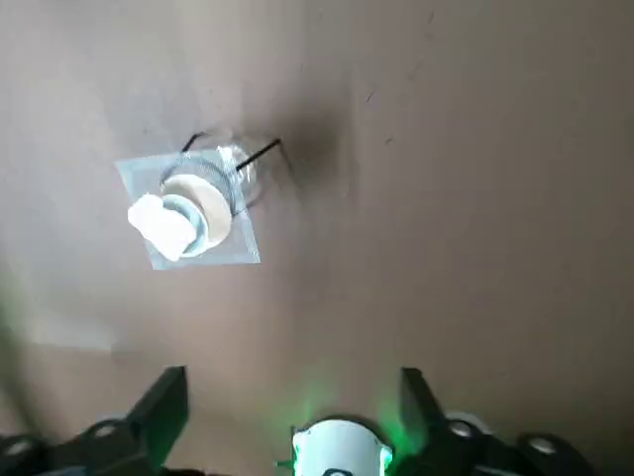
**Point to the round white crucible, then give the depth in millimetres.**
<203, 203>, 382 mm

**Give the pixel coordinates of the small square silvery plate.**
<233, 249>

